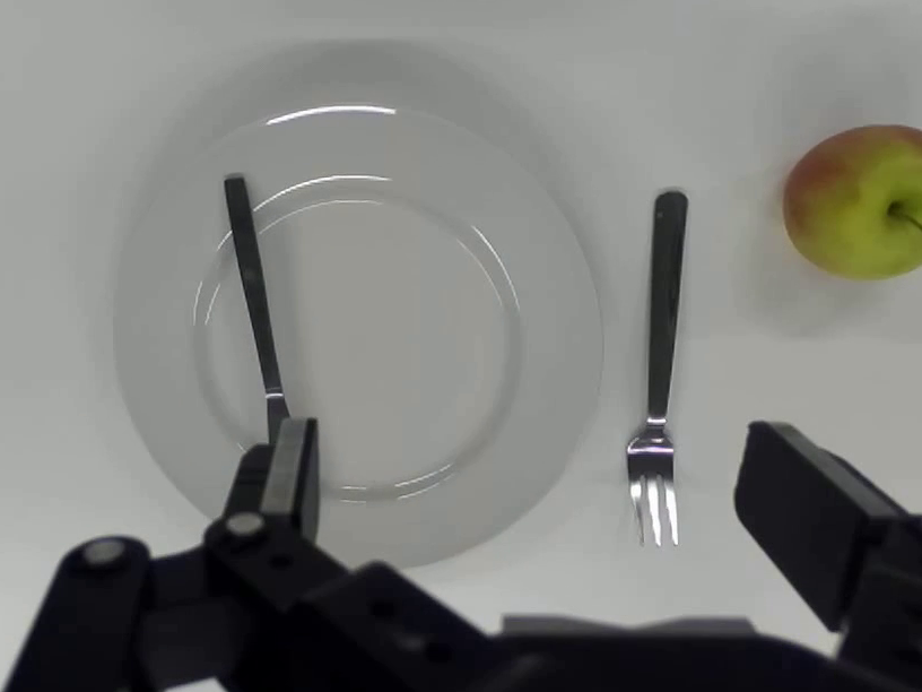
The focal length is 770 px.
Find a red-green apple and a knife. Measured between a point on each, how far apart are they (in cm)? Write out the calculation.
Red-green apple: pixel (869, 207), depth ≈ 32.0 cm
Knife: pixel (252, 275), depth ≈ 39.2 cm
Difference across the image ≈ 26.7 cm
Depth difference = 39.2 - 32.0 = 7.2 cm
Distance = √(difference across the image² + depth difference²) = √(26.7² + 7.2²) = 27.7 cm
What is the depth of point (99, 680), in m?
0.083
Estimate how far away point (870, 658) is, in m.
0.082
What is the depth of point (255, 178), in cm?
38.4
